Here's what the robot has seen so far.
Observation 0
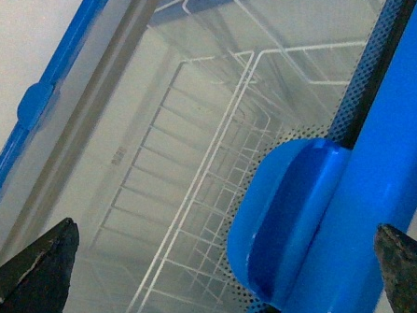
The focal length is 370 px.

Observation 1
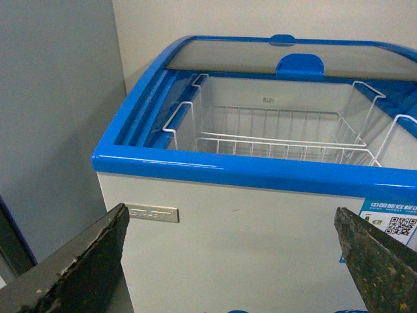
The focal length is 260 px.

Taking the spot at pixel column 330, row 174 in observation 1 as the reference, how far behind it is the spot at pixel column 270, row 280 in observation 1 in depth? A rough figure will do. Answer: 9 centimeters
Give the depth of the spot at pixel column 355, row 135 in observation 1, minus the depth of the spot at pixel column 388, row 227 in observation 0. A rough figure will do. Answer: 54 centimeters
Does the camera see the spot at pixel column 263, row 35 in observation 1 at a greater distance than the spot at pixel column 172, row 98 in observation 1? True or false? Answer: True
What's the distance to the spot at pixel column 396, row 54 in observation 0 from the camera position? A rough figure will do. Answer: 17 centimeters
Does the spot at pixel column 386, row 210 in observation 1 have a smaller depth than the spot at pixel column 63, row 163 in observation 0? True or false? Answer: True
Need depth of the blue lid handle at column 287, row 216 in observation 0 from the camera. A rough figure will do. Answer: 17 centimeters
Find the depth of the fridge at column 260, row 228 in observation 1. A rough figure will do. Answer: 31 centimeters
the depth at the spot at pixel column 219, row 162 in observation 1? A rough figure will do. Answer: 28 centimeters
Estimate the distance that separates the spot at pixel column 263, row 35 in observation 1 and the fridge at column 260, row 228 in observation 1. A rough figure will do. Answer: 62 centimeters
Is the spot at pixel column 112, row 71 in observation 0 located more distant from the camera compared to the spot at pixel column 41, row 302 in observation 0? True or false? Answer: True
